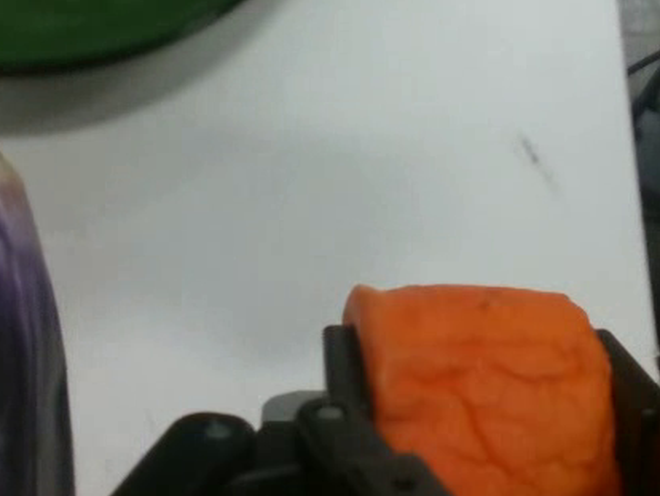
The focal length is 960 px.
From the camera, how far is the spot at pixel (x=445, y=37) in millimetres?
310 mm

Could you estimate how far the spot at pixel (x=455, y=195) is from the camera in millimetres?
302 mm

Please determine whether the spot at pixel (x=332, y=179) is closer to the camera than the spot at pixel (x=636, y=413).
no

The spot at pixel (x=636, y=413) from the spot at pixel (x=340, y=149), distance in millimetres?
166 mm

